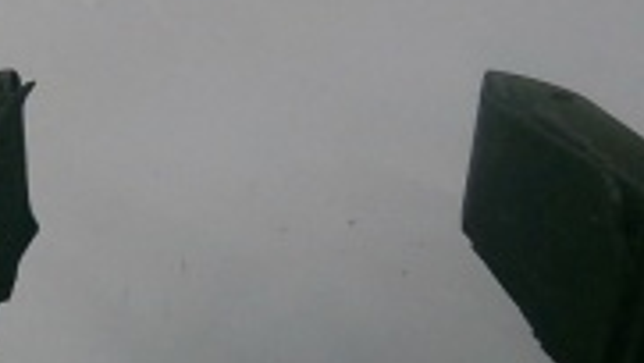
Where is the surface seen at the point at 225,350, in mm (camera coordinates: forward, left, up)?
(145, 18, -31)

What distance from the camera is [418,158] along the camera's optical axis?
0.170 m

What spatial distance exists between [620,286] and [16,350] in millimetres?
113

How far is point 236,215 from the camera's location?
164 millimetres

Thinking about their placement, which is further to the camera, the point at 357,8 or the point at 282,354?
the point at 357,8

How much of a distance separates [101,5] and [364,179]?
3.93 inches

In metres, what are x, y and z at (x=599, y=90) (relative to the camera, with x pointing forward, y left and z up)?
(0.179, -0.059, 0.020)

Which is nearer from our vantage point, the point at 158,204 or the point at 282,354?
the point at 282,354

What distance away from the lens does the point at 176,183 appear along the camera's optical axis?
0.560 feet

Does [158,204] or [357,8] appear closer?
[158,204]

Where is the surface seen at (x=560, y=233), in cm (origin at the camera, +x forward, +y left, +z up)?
(8.9, -2.5, -0.5)

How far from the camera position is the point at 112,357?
0.477 feet

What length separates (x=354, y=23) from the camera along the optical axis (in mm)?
199

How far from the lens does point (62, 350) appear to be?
0.482 ft

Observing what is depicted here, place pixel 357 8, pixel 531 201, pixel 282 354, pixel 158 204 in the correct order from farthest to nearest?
pixel 357 8, pixel 158 204, pixel 282 354, pixel 531 201

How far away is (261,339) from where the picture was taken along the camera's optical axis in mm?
146

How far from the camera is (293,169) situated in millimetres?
171

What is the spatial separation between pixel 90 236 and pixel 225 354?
0.042m

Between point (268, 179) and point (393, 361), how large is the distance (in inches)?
1.89

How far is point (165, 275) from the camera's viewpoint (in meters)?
0.156

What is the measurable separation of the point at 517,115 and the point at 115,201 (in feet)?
0.335

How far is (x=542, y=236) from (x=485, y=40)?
0.108m

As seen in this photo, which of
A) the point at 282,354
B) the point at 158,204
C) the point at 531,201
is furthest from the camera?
the point at 158,204
